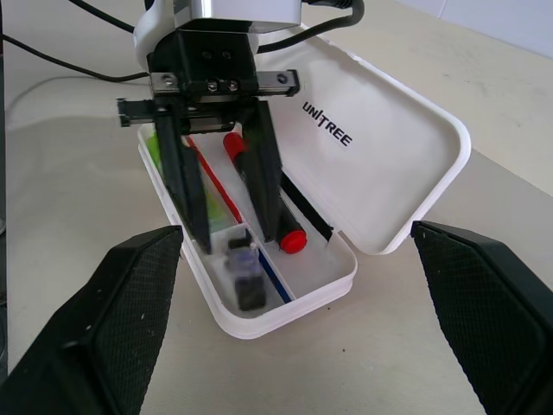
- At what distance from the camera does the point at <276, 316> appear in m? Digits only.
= 0.179
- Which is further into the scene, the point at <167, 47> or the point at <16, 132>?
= point at <16, 132>
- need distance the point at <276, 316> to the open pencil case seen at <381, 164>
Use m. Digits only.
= 0.101
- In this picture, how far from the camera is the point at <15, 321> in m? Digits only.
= 0.188
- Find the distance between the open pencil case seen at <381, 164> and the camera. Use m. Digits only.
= 0.191
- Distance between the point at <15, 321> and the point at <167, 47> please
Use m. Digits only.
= 0.169
